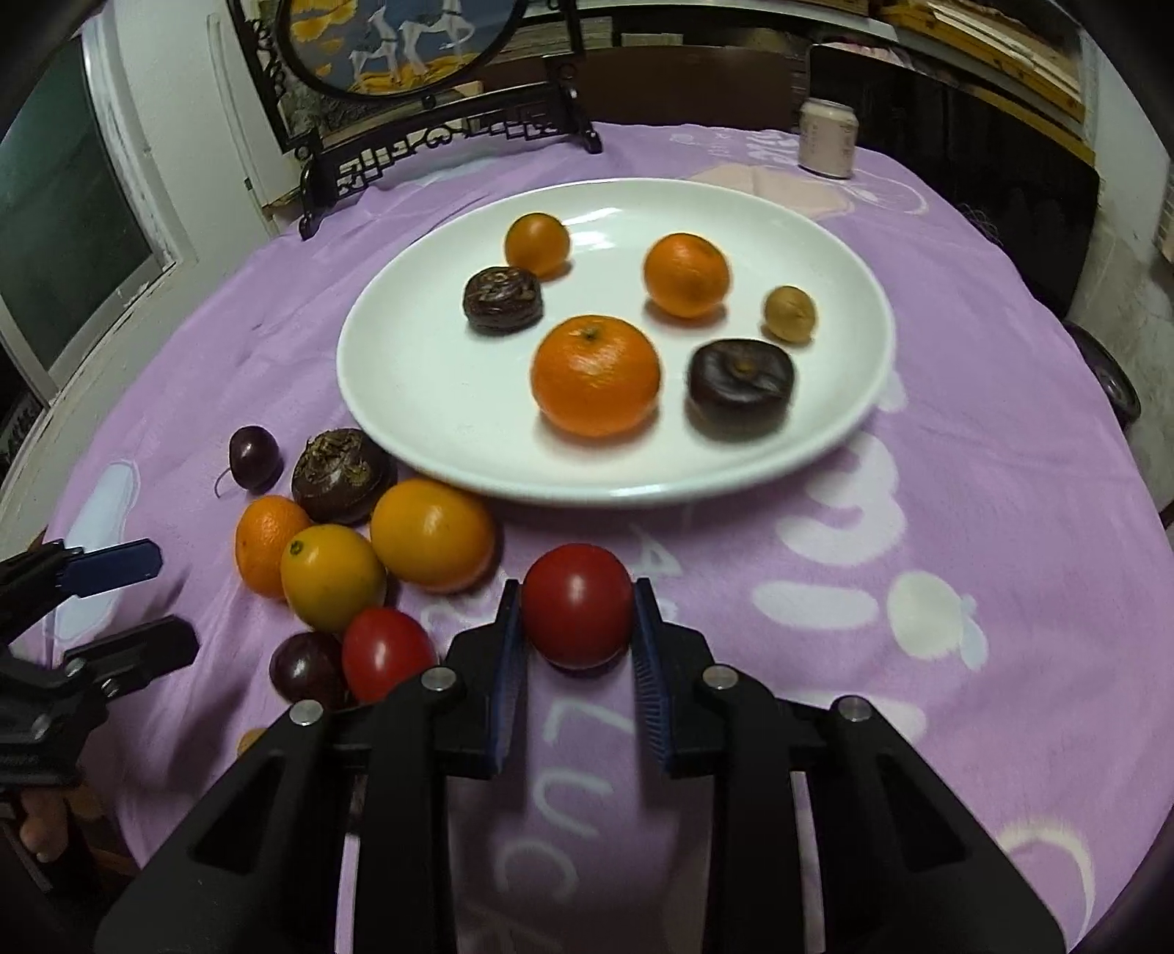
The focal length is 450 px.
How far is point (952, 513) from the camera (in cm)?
12.8
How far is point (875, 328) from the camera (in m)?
0.150
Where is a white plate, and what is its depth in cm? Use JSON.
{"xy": [410, 412], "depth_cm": 17.1}
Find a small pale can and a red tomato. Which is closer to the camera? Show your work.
Small pale can: pixel (827, 136), depth ≈ 31.9 cm
Red tomato: pixel (577, 613), depth ≈ 10.4 cm
Comparison: 10.4 < 31.9
Closer to the camera: red tomato
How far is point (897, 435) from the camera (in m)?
0.152
